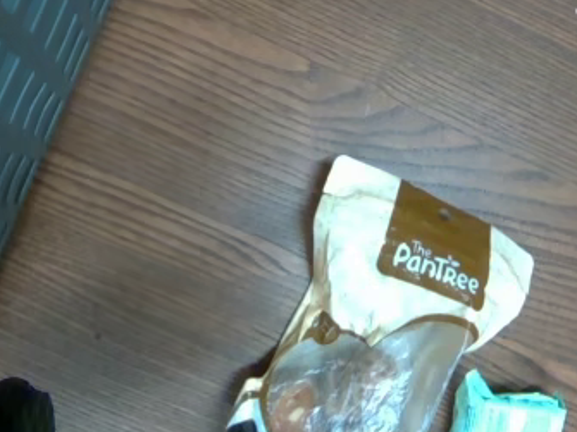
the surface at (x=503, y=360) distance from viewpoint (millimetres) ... 381
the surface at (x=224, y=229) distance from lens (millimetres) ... 368
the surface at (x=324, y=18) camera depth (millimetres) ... 379
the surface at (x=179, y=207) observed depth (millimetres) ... 366
